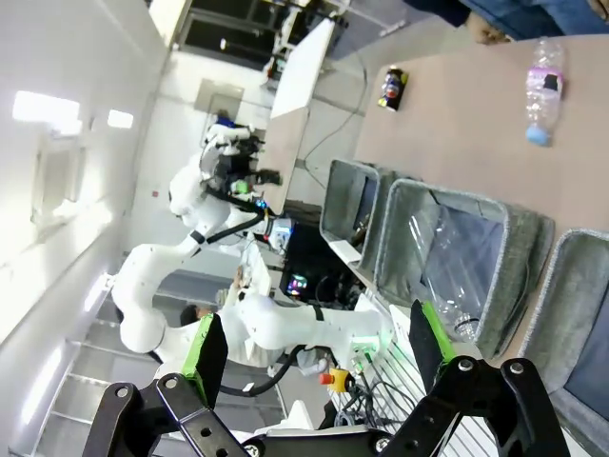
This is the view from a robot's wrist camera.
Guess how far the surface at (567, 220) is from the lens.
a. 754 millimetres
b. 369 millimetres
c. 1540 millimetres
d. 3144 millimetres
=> b
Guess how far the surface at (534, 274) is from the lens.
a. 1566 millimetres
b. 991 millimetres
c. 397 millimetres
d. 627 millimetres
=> c
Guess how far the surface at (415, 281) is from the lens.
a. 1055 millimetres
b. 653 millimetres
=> b
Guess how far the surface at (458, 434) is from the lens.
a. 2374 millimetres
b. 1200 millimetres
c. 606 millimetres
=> c
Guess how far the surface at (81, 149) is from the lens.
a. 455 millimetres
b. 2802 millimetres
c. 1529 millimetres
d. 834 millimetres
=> b
